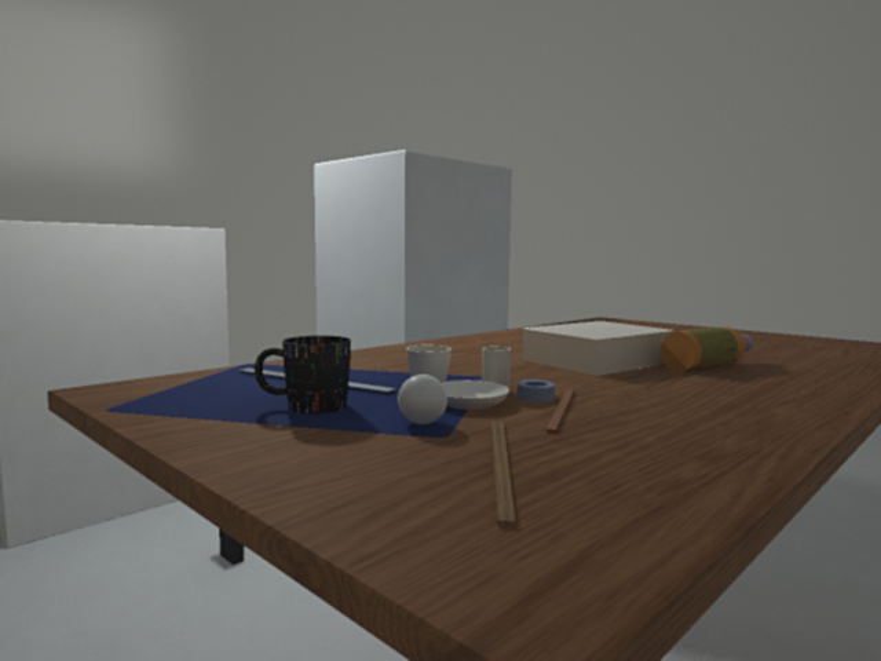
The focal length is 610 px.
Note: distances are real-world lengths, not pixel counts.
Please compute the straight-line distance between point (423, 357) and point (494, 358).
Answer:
100 millimeters
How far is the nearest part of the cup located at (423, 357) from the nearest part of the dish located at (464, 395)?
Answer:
19 millimeters
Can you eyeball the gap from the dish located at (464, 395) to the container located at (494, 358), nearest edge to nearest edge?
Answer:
8 millimeters
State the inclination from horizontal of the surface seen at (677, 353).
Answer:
90 degrees
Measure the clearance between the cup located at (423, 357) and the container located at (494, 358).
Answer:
45 millimeters
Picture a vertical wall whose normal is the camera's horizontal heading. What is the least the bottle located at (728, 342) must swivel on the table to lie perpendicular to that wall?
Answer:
57 degrees
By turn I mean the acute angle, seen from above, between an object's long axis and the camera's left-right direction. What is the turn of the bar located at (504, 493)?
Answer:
86 degrees
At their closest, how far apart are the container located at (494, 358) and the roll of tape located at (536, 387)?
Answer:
16 millimeters
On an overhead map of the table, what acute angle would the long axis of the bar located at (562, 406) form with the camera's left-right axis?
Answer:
72 degrees
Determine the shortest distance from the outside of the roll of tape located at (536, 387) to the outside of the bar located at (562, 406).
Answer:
12 millimeters
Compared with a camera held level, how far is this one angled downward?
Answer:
7 degrees
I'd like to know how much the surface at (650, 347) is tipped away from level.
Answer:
90 degrees
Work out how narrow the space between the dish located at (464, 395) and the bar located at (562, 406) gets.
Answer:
65 millimeters
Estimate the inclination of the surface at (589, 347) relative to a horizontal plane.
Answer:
90 degrees
